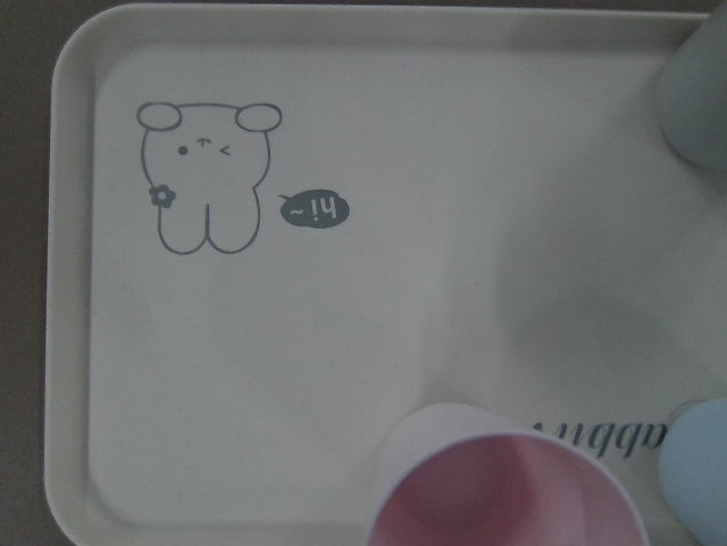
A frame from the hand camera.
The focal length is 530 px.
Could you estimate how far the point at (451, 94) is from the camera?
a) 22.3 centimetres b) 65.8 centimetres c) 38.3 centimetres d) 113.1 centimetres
a

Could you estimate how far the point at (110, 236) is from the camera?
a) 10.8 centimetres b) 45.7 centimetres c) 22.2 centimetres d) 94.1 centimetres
c

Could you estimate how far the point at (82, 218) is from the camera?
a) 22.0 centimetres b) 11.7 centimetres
a

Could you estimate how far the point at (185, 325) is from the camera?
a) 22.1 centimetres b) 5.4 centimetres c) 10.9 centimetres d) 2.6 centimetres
a

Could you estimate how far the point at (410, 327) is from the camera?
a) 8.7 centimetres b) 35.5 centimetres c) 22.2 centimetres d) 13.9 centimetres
c

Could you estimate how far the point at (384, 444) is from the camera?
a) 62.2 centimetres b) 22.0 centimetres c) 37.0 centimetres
b

